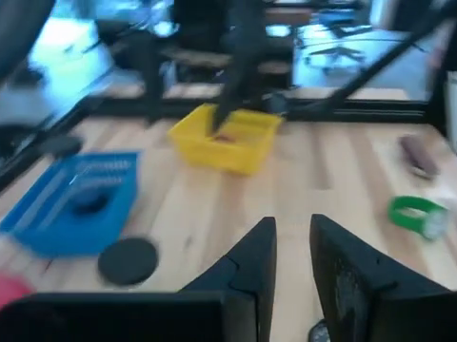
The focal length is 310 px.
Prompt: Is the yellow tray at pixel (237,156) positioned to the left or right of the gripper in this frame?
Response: left

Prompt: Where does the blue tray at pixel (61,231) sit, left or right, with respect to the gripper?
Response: left

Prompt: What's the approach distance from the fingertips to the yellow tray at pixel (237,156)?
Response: 0.343 m

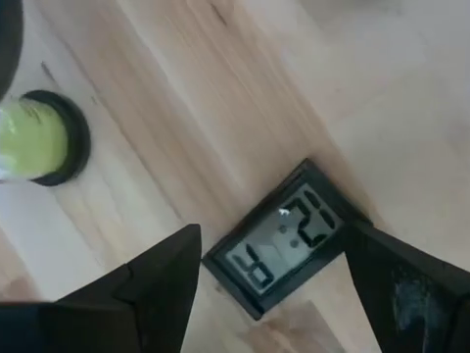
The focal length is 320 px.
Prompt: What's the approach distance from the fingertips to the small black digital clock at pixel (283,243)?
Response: 0.017 m

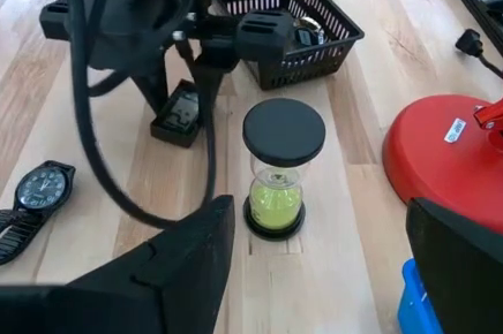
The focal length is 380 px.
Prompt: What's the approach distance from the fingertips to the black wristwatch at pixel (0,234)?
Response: 0.105 m

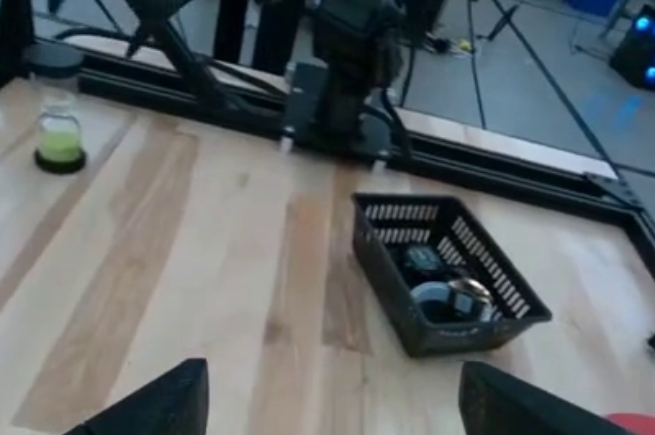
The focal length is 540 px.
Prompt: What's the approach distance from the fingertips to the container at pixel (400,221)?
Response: 0.384 m

